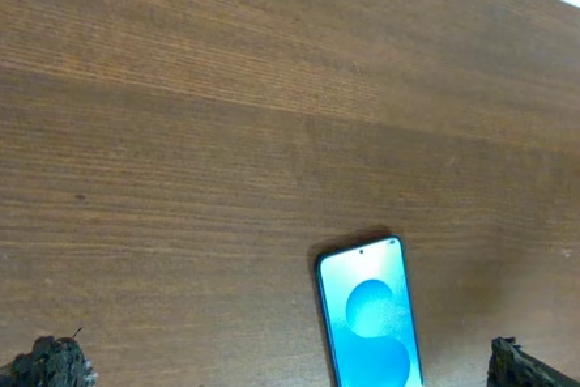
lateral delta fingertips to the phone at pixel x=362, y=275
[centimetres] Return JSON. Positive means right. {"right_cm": 5.1}
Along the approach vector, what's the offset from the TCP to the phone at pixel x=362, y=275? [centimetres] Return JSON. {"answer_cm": 19.5}
